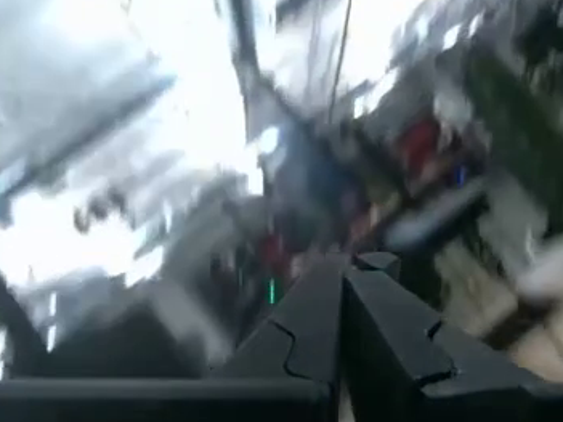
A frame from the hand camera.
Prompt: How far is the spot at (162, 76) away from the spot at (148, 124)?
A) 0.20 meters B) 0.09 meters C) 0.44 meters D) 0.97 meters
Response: C

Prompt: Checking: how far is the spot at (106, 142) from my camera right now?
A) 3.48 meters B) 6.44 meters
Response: A

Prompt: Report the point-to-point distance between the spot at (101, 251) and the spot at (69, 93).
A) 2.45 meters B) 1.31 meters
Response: B

